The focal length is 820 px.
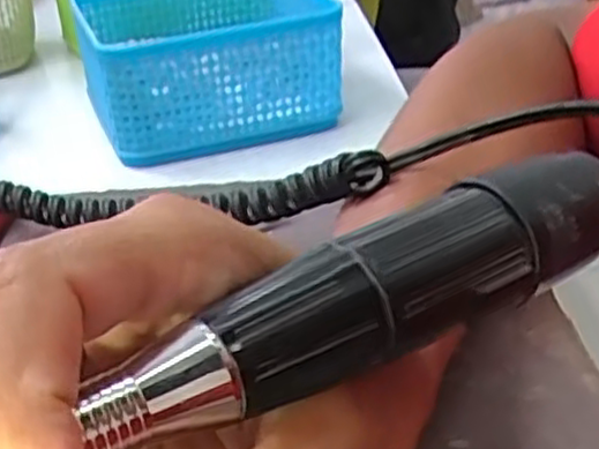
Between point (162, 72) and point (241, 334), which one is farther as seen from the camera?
point (162, 72)

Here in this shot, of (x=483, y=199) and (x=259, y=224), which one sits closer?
(x=483, y=199)

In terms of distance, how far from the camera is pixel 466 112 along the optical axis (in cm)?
35.1

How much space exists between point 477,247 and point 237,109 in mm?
282

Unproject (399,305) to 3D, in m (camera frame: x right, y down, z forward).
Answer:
(0.018, 0.015, 0.153)

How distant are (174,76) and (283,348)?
29.3 centimetres

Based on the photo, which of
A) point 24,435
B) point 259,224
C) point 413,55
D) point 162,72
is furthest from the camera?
point 413,55

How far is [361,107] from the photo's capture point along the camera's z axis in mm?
485

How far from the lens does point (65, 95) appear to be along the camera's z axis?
0.527m

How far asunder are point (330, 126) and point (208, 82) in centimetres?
7.4

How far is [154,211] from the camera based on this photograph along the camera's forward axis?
154 mm

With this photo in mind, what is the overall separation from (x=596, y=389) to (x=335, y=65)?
0.786 feet

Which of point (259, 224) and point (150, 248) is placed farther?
point (259, 224)

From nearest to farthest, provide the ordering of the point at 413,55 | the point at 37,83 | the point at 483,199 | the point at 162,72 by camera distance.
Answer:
the point at 483,199, the point at 162,72, the point at 37,83, the point at 413,55

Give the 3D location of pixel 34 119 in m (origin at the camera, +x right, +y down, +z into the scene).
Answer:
(-0.163, -0.065, 0.501)

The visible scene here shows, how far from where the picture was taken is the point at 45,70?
57.3 centimetres

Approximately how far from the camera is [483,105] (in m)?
0.353

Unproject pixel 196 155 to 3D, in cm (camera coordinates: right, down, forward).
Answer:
(-5.4, -3.6, 43.5)

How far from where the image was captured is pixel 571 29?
366mm

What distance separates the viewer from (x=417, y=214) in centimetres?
17.0

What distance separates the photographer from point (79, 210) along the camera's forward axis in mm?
355

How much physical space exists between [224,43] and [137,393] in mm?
309

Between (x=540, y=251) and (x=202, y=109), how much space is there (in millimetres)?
279
